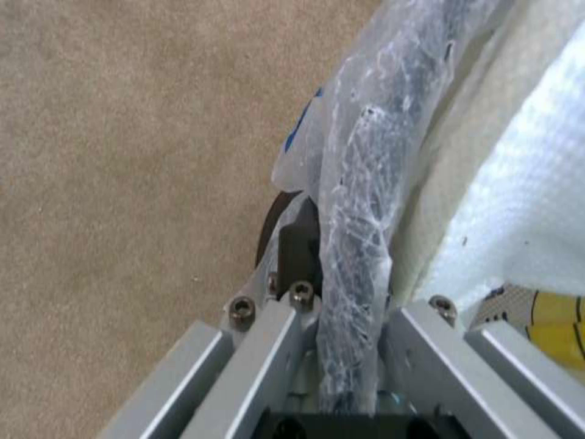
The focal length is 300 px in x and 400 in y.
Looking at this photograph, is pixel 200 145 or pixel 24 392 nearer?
pixel 24 392

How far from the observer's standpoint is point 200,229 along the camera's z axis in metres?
0.441

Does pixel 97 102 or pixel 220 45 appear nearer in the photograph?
pixel 97 102

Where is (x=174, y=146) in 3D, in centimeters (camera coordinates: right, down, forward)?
(-18.2, -8.7, 45.7)

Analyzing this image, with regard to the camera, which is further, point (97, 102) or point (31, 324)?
point (97, 102)

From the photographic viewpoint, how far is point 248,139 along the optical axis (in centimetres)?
49.6

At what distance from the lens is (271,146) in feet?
1.660

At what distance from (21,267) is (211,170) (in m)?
0.257

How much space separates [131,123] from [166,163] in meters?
0.069

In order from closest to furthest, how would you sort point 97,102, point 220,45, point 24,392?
point 24,392, point 97,102, point 220,45

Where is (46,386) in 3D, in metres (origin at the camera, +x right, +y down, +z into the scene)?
(-0.293, 0.147, 0.348)

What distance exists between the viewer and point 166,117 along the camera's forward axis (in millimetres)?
463

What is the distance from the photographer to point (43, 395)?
34.6 cm

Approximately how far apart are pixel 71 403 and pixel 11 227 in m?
0.184

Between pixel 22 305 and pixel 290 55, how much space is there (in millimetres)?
496

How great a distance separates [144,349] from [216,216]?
166 mm

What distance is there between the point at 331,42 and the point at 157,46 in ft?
1.067

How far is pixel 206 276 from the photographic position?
42.9 centimetres

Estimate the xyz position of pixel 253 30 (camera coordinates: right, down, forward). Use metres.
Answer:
(-0.072, -0.266, 0.547)

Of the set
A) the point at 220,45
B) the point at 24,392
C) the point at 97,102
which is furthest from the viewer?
the point at 220,45

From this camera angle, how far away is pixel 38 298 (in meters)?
0.365

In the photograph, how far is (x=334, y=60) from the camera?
590 millimetres

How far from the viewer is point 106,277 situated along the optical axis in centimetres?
39.2
